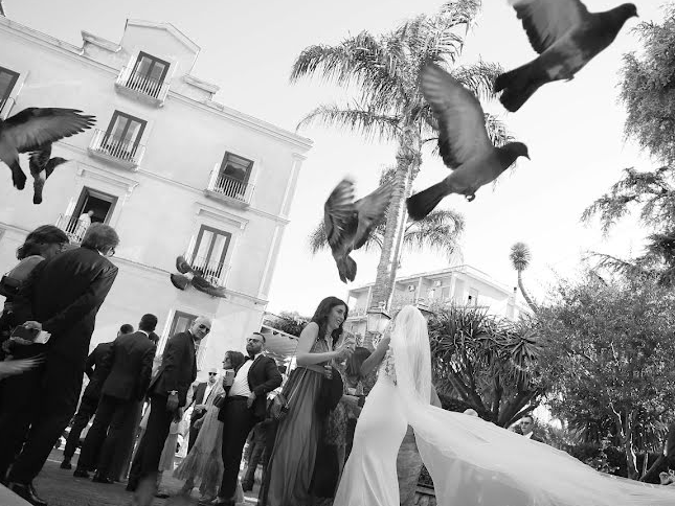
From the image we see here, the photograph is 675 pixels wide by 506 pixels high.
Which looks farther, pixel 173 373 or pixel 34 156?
pixel 173 373

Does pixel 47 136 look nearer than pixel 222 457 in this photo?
Yes

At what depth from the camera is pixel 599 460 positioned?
10972mm

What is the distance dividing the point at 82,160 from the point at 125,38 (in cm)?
581

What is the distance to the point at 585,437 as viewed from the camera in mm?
13256

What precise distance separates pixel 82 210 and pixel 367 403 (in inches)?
790

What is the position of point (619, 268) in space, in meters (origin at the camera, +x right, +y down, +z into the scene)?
(6.78, 0.37, 12.97)

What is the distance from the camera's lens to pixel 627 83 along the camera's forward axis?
1171cm

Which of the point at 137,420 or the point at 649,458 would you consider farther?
the point at 649,458

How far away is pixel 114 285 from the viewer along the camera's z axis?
20236 millimetres

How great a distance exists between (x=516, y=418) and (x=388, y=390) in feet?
44.4

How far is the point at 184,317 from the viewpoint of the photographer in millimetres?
21511

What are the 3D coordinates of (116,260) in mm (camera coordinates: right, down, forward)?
(-7879, 307, 20621)

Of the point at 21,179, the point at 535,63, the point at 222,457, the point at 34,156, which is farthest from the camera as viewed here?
the point at 222,457

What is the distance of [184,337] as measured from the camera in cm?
570

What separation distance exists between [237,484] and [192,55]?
73.6 ft

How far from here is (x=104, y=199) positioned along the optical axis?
71.1ft

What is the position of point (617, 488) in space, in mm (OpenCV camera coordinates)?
(1754, 1476, 3315)

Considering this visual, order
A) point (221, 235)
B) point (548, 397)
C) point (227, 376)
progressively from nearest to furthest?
point (227, 376)
point (548, 397)
point (221, 235)

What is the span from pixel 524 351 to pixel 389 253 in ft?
15.5

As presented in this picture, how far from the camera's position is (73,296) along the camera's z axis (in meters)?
3.72

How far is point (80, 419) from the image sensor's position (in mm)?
6886

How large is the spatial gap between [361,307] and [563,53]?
56.2 meters
